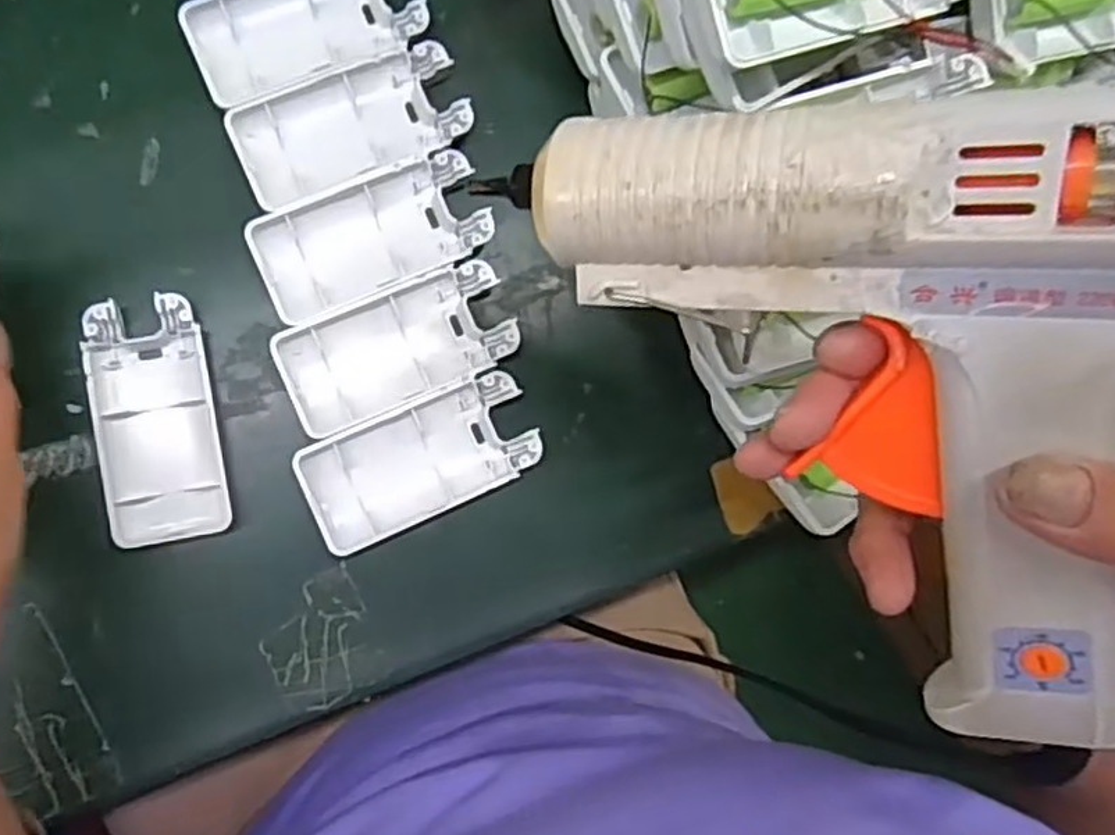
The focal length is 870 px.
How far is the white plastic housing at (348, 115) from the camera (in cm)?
35.2
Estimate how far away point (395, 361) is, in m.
0.342
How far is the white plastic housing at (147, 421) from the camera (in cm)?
33.8
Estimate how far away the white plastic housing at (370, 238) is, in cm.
35.0
